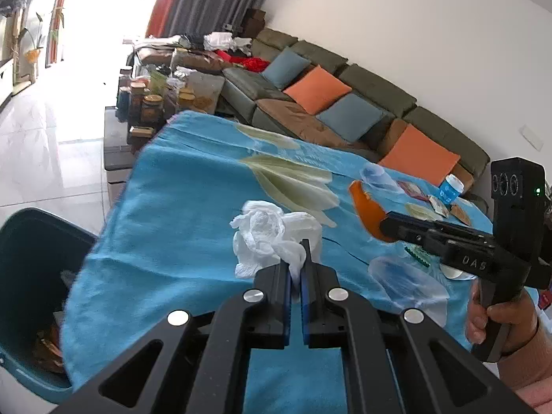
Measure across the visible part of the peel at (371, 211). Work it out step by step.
Physical size ~ 2.4 cm
Edge pixels: (359, 218), (382, 207)
Size in pixels = sqrt((382 - 359)**2 + (218 - 207)**2) = 25 px
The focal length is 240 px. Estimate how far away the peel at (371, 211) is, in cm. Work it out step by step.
Distance = focal length * physical size / size in pixels = 240 * 2.4 / 25 = 23.0 cm
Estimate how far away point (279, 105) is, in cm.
149.6
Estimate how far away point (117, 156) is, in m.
0.586
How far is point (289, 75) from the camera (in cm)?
175.9
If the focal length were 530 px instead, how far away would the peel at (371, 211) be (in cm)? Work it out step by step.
Distance = focal length * physical size / size in pixels = 530 * 2.4 / 25 = 50.9 cm
